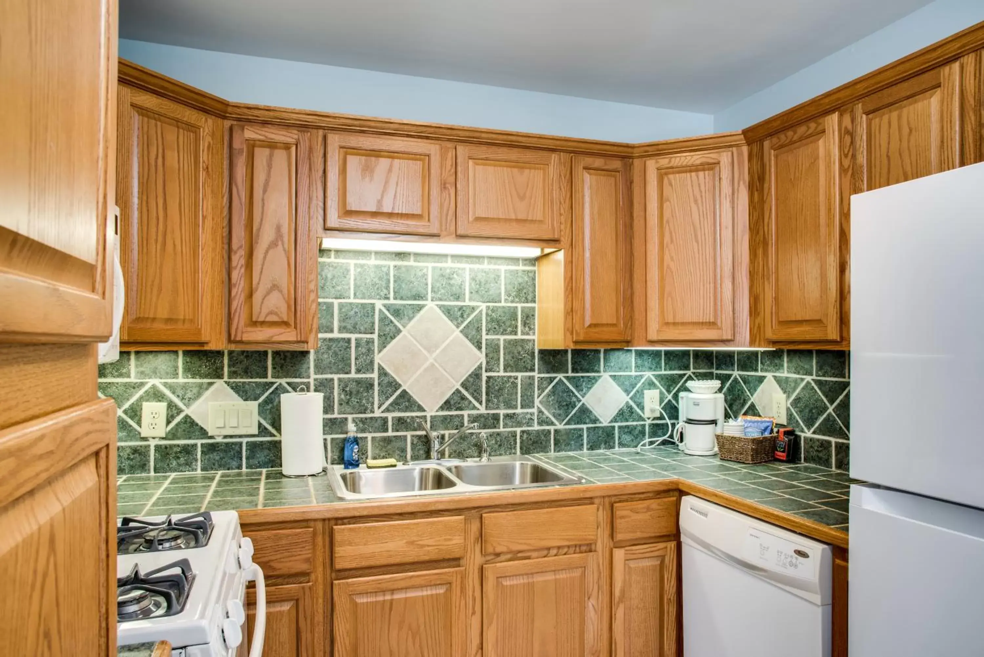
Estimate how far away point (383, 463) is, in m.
2.520
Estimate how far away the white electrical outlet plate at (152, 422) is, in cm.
234.2
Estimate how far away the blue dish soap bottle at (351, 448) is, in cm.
249.0
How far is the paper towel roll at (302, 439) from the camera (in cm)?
234.8
